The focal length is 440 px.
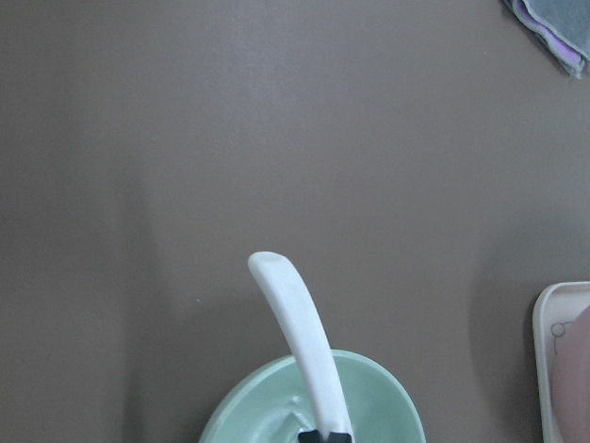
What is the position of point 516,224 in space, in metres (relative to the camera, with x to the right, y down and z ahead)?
(0.193, 0.003, 0.382)

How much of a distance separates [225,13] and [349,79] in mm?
99

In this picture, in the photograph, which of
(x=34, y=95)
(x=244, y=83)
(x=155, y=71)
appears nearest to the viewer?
(x=34, y=95)

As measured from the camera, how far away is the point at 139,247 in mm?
250

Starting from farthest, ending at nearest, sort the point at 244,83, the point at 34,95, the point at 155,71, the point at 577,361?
the point at 577,361
the point at 244,83
the point at 155,71
the point at 34,95

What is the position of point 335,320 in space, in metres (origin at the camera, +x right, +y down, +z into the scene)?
(0.028, 0.067, 0.296)

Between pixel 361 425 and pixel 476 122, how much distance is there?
0.867 feet

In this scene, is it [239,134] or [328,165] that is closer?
[239,134]

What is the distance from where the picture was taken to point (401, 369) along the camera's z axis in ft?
1.026

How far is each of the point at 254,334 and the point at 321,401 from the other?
0.129m

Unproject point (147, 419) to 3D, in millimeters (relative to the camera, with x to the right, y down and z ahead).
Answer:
(-81, 109, 240)

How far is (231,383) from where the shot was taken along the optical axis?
261 millimetres

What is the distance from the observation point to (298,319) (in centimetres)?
15.0

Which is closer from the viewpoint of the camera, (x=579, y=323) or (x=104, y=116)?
(x=104, y=116)

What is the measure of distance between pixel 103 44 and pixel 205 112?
69 mm

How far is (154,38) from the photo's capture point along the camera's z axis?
10.66 inches

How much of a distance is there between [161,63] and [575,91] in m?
0.408

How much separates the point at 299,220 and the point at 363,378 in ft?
0.351

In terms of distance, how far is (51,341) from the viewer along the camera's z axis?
22.6 cm

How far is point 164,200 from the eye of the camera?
0.260m

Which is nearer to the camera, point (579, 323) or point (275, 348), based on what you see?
point (275, 348)

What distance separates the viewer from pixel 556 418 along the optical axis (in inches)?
13.65

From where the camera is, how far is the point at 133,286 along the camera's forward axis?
9.70 inches
